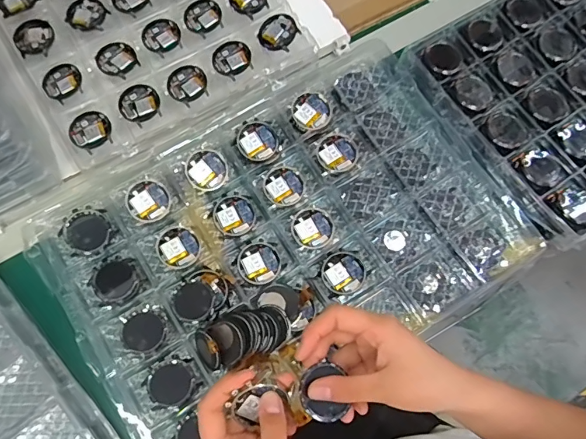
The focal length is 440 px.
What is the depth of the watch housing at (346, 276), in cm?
45.9
